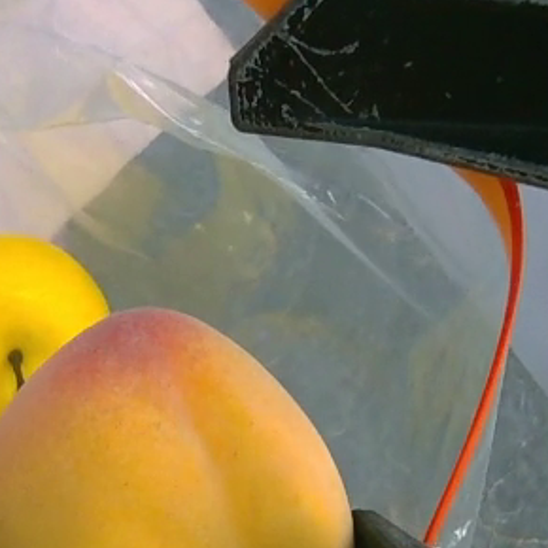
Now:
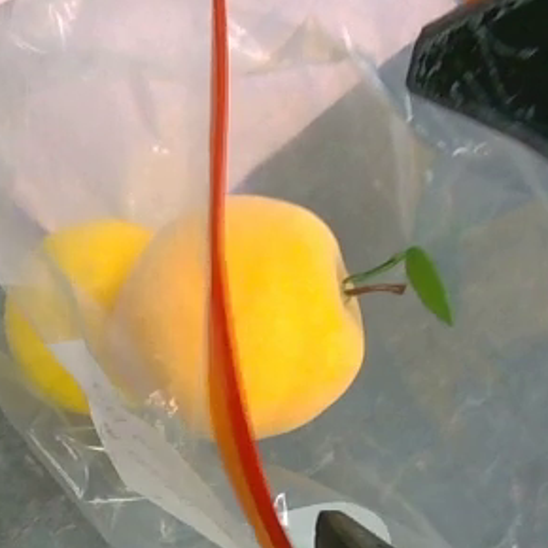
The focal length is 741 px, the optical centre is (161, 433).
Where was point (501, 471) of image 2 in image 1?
[377, 499]
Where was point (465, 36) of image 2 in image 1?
moved
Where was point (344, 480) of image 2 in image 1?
hidden
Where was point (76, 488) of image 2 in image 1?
out of view
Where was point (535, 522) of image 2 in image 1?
hidden
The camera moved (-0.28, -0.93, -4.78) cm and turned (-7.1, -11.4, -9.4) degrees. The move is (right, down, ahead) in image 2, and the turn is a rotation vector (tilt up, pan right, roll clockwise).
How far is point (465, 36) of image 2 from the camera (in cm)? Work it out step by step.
Same point in image 1: it moved, so can't triangulate
Depth by eye ≈ 14.2 cm
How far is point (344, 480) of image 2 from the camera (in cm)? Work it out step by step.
Same point in image 1: hidden, so can't triangulate
Depth by eye ≈ 40.6 cm
